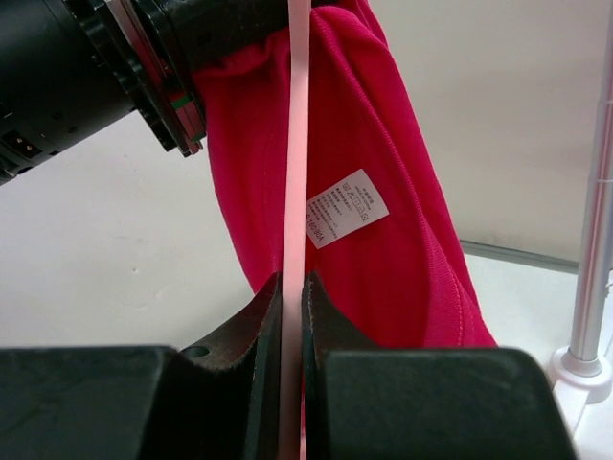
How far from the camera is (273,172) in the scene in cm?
16.1

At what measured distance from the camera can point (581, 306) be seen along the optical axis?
36.7cm

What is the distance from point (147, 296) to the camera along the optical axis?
0.660 metres

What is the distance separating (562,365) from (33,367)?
508mm

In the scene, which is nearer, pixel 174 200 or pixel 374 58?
pixel 374 58

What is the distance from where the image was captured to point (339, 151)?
0.536 feet

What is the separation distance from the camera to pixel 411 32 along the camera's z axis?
601 mm

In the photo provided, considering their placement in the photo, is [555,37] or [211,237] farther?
[211,237]

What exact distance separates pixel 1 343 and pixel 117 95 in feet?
1.886

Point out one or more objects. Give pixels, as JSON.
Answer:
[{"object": "hanger", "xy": [295, 172]}]

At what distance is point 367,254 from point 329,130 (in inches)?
2.28

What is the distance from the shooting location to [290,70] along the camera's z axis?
0.146 metres

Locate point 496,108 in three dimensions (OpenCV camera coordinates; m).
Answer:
(0.286, -0.188, 0.570)

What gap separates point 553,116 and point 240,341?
0.598 meters

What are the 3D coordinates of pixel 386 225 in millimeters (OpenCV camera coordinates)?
(35, -3, 168)

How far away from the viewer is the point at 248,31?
135mm

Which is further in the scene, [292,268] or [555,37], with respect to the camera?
[555,37]

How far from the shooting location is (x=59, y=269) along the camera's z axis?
0.567m
